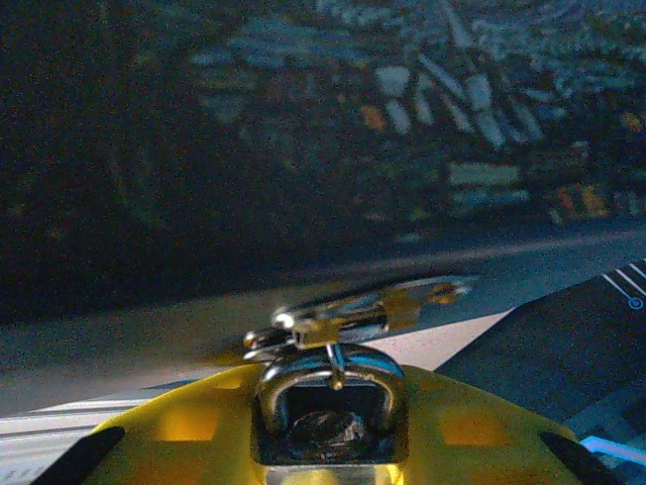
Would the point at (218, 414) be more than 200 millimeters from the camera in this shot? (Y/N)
N
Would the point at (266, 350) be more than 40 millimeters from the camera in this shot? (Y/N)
Y
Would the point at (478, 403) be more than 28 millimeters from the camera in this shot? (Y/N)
Y
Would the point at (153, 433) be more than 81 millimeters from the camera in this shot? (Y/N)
N
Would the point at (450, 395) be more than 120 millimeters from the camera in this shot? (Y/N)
N
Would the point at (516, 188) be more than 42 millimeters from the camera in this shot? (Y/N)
Y
